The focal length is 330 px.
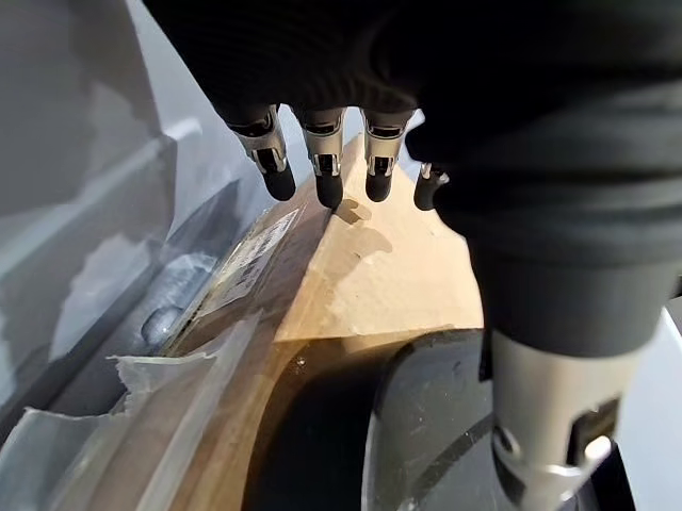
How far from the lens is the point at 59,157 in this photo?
0.132m

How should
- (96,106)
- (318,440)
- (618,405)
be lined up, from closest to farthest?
(618,405) < (318,440) < (96,106)

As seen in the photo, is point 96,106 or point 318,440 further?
point 96,106

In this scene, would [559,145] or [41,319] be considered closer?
[559,145]

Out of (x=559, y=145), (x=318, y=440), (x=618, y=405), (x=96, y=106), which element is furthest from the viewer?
(x=96, y=106)

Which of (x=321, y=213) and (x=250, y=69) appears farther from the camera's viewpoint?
(x=321, y=213)

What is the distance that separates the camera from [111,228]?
0.163m

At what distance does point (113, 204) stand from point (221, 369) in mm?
99

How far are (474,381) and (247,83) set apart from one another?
0.395 ft

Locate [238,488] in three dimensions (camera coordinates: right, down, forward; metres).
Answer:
(-0.033, 0.064, 0.099)

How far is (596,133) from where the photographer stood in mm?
45

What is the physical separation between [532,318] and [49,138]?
0.565 feet

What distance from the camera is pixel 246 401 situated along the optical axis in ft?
0.357

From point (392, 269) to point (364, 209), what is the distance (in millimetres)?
39

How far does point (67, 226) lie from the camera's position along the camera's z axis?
14.5cm

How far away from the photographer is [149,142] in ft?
0.540

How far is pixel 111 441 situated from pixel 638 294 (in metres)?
0.193

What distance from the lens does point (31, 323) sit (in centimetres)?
14.6

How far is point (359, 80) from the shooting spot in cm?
7.1

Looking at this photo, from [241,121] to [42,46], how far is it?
0.076 m

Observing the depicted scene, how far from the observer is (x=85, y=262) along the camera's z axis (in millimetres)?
158

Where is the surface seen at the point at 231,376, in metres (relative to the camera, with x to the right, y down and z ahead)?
(-0.043, 0.037, 0.122)

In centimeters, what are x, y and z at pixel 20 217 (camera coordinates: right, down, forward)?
(-12.6, -2.2, 12.8)
